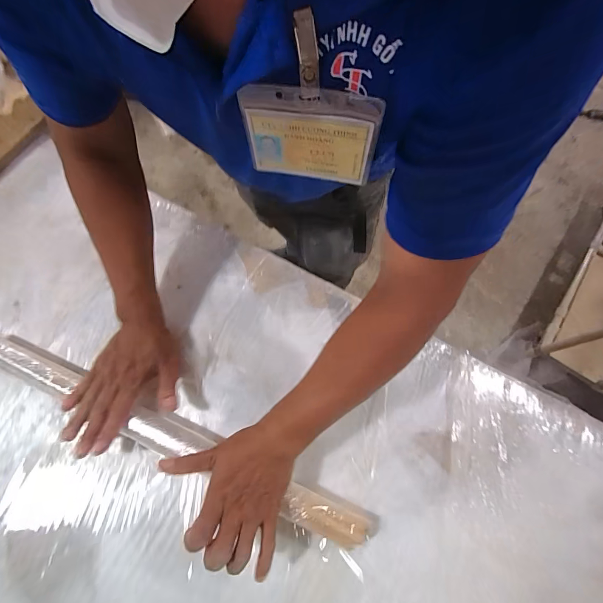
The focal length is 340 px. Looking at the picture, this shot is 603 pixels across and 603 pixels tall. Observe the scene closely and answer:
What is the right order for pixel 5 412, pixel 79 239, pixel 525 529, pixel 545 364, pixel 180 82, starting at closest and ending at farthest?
1. pixel 180 82
2. pixel 525 529
3. pixel 5 412
4. pixel 79 239
5. pixel 545 364

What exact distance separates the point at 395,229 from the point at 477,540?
423 millimetres

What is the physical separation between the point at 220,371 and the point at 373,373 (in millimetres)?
259

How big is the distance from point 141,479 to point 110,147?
1.436 feet

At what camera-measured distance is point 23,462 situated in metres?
0.48

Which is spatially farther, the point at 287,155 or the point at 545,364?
the point at 545,364

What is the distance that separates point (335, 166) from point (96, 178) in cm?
32.0

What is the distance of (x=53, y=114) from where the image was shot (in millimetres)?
328

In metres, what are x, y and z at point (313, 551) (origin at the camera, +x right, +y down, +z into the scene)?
(0.016, 0.325, 0.439)

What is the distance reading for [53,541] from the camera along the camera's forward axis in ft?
1.46

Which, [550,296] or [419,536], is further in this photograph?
[550,296]

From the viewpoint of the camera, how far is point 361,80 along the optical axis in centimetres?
20.3

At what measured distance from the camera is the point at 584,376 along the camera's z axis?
3.617 ft

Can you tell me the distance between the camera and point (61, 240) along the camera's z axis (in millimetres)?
588

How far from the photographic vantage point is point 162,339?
18.98 inches

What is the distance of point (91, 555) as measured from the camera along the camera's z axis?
1.436 ft

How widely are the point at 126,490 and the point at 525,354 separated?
136.5cm

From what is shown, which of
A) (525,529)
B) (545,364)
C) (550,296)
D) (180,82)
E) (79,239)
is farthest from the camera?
(550,296)

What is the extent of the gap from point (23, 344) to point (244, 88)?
53.7cm

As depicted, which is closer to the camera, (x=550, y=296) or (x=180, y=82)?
(x=180, y=82)

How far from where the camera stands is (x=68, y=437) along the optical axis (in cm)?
42.7

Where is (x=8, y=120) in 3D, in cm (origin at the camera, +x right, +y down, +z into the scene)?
(-53.2, -32.8, 61.5)

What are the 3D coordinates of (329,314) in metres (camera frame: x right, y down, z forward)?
(0.046, 0.021, 0.556)
